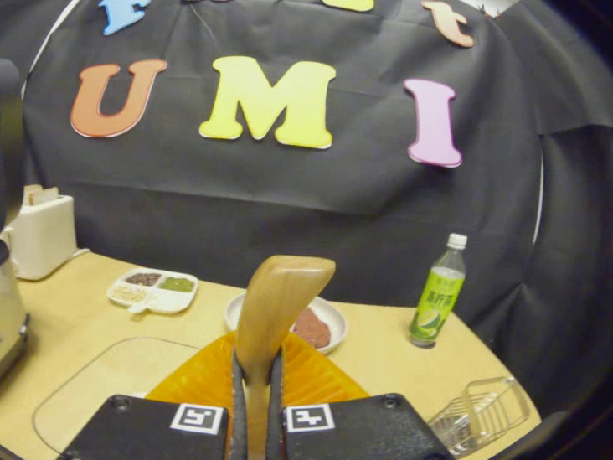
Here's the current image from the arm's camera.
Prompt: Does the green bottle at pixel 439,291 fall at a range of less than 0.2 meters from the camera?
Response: nope

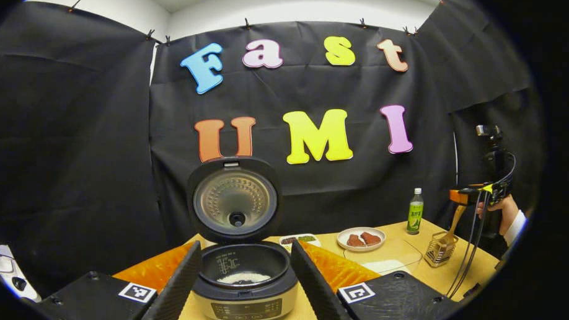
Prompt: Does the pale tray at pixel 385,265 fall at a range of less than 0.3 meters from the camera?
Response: nope

